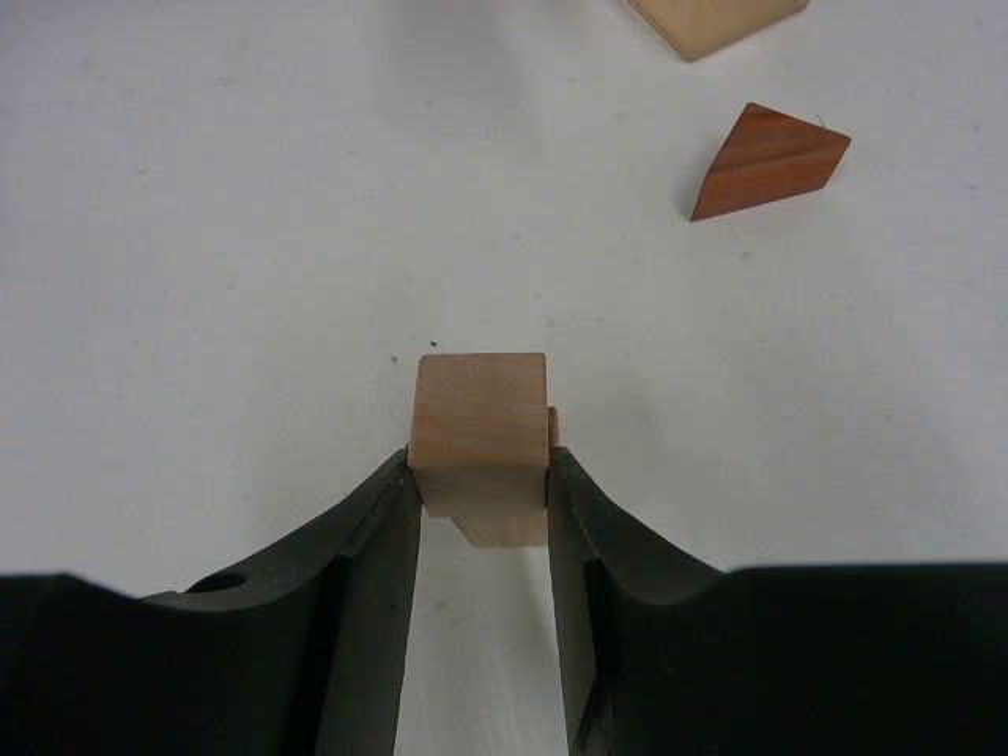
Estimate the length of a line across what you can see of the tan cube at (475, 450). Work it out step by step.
Actual span ≈ 2.9 cm
Opposite edges: (408, 450), (548, 450)
Span in the image = 548 - 408 = 140 px
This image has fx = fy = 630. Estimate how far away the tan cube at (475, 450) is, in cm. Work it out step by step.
Distance = focal length · actual span / span in the image = 630 · 2.9 / 140 = 13.1 cm
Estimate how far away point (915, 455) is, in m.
0.216
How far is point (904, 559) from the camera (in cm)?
20.3
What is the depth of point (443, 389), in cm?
13.8
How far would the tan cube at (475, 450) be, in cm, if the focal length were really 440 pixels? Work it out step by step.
Distance = focal length · actual span / span in the image = 440 · 2.9 / 140 = 9.1 cm
